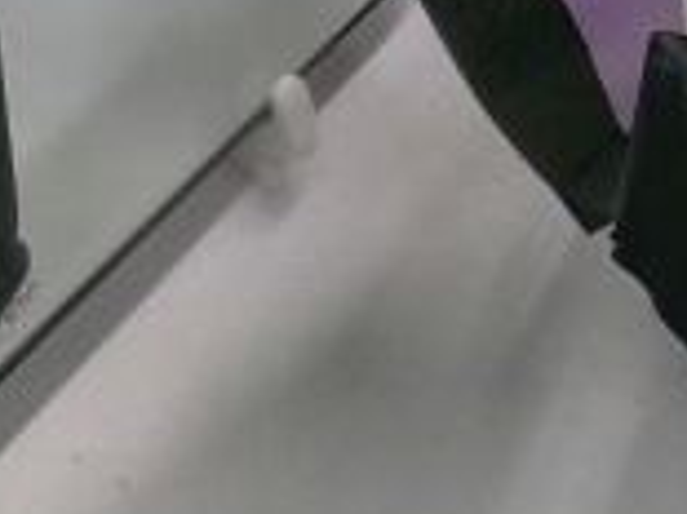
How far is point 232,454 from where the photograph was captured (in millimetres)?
226

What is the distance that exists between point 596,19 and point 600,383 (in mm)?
159

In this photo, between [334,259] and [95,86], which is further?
[334,259]

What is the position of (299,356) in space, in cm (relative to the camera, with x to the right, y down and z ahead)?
(-1.2, 2.5, 24.7)

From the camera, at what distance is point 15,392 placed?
21.0 cm

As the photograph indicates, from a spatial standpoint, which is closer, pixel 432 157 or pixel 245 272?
pixel 245 272

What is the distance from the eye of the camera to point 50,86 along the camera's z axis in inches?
6.98

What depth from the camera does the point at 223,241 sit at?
0.25m

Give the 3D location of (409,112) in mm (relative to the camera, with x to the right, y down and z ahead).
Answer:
(21, -46, 308)

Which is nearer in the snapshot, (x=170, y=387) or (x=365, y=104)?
(x=170, y=387)

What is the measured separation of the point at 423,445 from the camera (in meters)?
0.25

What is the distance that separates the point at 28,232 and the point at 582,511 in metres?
0.17

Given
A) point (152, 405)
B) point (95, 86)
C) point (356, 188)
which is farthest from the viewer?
point (356, 188)

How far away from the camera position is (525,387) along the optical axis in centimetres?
27.6

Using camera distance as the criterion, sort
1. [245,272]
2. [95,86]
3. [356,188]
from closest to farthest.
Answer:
[95,86] → [245,272] → [356,188]

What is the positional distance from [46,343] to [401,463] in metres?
0.09

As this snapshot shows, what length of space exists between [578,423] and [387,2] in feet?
0.49

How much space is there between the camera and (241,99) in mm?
230

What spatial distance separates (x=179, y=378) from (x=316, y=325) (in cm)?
4.2

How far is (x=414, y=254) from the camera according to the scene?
0.922 ft

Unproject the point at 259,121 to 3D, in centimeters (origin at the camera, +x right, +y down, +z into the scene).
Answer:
(-2.2, -3.4, 24.1)

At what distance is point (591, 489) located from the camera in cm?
26.9

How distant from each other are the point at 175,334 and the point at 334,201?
0.07 m
